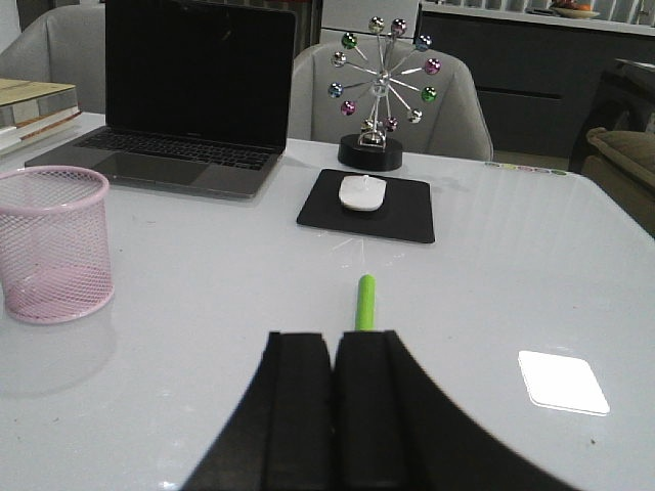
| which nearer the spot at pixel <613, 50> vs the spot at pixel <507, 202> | the spot at pixel <507, 202> |
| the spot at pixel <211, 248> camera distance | 0.521 meters |
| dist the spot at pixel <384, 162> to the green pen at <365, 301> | 0.390 meters |
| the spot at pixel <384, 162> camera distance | 0.786 meters |
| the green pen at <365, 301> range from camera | 0.440 meters |
